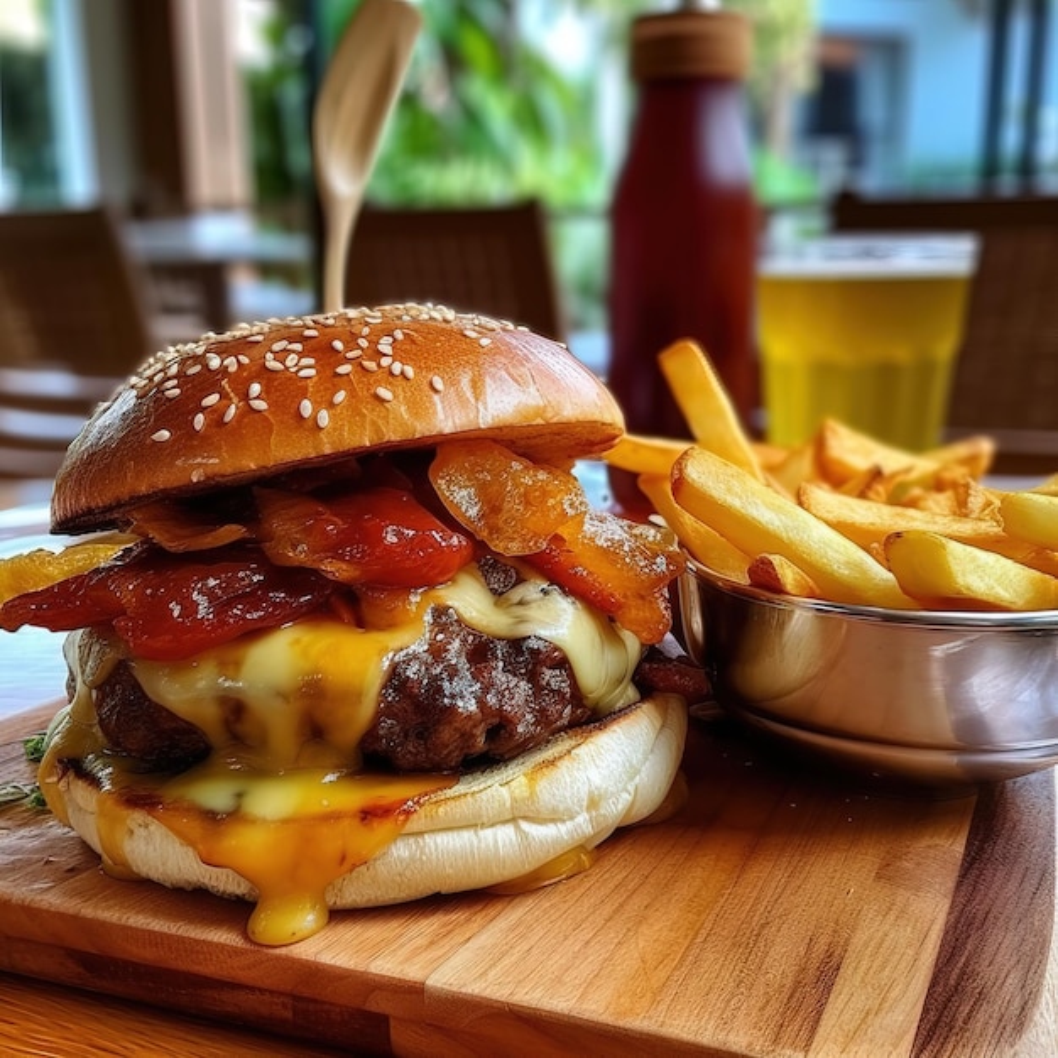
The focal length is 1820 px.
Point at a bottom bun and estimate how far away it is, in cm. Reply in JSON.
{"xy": [458, 817], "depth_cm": 34.0}
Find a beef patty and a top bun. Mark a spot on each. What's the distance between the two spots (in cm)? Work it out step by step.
Beef patty: pixel (413, 712), depth ≈ 34.4 cm
Top bun: pixel (325, 406), depth ≈ 34.9 cm
Difference in the image plane ≈ 6.1 cm
Depth difference = 34.9 - 34.4 = 0.5 cm
Distance = √(difference in the image plane² + depth difference²) = √(6.1² + 0.5²) = 6.1 cm
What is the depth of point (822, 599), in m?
0.363
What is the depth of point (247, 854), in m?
0.331
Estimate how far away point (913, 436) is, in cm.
69.3
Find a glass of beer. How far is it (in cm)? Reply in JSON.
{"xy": [862, 333], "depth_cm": 64.0}
